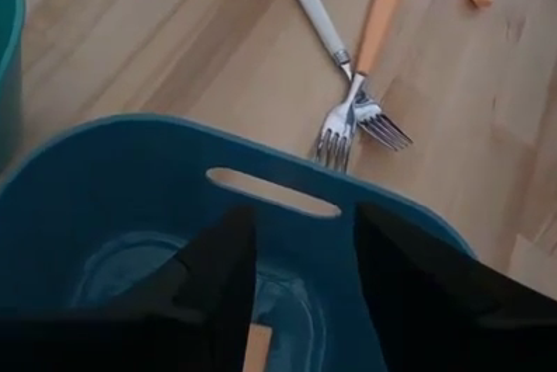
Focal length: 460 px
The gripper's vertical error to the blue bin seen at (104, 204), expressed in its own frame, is 1.6 inches down.
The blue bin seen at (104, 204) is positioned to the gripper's left.
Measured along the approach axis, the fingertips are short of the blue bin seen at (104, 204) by 3.6 inches.
